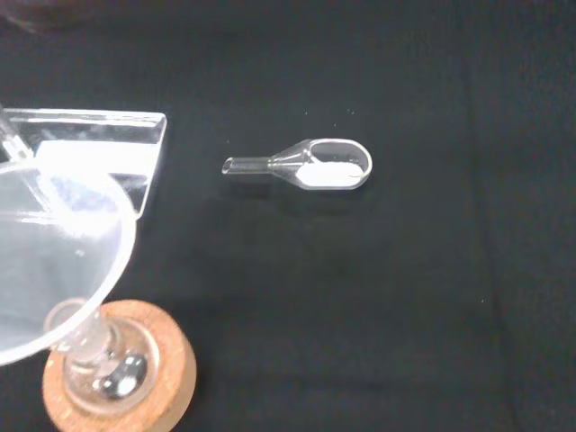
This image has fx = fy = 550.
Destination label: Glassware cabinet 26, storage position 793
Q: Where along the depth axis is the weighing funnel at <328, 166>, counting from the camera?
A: 392 millimeters.
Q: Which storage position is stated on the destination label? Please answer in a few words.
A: Storage position 793
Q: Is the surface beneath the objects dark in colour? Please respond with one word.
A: Yes
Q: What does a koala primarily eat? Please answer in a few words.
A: Eucalyptus leaves
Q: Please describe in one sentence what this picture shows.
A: Several transparent items, including a small scoop-shaped vessel with a narrow stem, rest on a black cloth alongside a tan cork ring supporting a glass vessel.
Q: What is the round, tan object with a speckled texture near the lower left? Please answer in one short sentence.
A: It is a cork ring.
